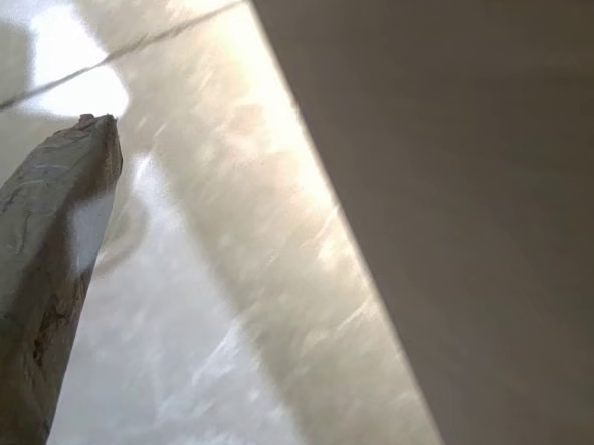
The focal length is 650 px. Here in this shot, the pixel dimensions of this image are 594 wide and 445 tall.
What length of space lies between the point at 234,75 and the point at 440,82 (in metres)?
0.380

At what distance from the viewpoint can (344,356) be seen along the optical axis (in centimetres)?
67.2

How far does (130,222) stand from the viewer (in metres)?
0.570

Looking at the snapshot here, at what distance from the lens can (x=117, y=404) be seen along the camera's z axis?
0.596m

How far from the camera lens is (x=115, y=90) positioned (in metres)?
0.542

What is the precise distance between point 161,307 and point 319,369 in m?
0.175

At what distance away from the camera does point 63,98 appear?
20.86 inches

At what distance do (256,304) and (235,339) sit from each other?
1.47 inches

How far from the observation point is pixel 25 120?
1.718 ft

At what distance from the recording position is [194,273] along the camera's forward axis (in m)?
0.598

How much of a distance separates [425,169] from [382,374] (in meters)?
0.469

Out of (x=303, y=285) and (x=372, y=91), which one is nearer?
(x=372, y=91)

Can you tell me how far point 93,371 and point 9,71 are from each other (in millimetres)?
263

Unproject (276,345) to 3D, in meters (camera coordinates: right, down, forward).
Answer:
(-0.019, 0.118, 0.641)

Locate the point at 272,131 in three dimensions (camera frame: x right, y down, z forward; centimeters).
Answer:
(-2.2, -8.5, 59.9)

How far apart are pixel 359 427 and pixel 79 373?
290 millimetres

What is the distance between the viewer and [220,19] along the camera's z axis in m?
0.561

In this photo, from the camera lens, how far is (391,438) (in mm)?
712

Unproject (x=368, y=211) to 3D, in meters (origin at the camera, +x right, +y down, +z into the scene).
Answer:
(0.038, -0.006, 0.347)

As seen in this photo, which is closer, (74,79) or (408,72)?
(408,72)
